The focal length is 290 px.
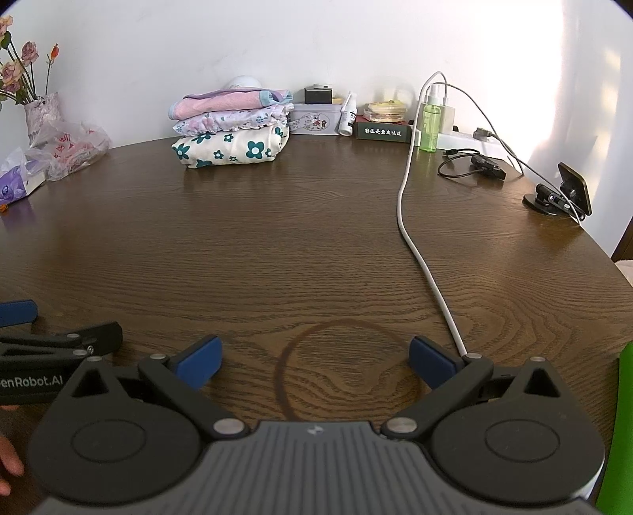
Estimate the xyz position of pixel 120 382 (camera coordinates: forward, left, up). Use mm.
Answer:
(70, 59, -33)

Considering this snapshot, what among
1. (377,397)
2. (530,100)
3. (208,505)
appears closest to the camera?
(208,505)

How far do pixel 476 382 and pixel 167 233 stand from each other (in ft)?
0.92

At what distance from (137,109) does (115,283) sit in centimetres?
66.5

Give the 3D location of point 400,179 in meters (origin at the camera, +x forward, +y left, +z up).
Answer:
(0.367, -0.111, 0.120)

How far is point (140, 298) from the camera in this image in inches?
7.52

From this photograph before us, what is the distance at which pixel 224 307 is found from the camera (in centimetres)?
18.8

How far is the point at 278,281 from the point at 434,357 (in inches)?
4.98

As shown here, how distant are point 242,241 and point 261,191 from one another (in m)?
0.10

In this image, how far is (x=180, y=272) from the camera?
215 mm

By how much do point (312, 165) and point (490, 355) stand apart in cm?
33.6

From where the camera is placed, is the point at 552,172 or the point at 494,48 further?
the point at 552,172

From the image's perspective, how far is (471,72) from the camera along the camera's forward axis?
1.580 feet

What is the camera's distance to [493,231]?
0.27 meters

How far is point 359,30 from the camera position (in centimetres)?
46.6

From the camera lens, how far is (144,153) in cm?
52.0

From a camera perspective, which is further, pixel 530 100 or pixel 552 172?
pixel 552 172

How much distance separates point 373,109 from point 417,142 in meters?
0.11

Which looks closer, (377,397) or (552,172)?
(377,397)

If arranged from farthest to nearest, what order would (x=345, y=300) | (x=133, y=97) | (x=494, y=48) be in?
(x=133, y=97) > (x=494, y=48) > (x=345, y=300)

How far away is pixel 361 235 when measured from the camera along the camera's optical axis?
0.838 ft

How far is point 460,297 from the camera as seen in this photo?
196 millimetres

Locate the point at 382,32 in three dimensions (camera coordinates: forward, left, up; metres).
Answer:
(0.463, -0.138, 0.505)
